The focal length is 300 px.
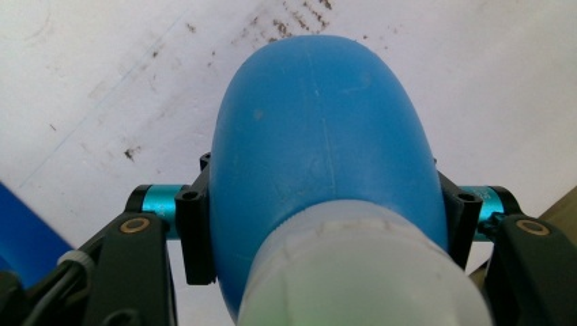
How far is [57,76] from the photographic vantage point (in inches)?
8.27

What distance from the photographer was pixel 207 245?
94mm

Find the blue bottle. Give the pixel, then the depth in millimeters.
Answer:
(320, 129), 86 millimeters

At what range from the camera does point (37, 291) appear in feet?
0.222

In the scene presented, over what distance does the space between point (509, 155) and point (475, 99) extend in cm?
5.2

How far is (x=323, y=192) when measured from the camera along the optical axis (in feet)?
0.260

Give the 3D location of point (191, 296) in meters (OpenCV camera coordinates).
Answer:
(-0.078, 0.109, 0.237)

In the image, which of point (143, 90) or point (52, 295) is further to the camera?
point (143, 90)

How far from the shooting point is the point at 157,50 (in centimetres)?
20.9

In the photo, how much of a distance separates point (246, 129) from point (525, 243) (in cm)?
8.1

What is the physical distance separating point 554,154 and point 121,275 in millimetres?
291

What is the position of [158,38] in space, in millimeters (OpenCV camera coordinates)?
(-91, -88, 208)

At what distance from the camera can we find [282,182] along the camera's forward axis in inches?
3.21

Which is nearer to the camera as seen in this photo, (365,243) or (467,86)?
(365,243)

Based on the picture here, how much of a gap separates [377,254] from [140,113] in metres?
0.209

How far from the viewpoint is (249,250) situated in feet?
0.266

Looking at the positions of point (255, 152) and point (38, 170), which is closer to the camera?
point (255, 152)

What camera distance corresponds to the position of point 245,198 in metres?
0.084
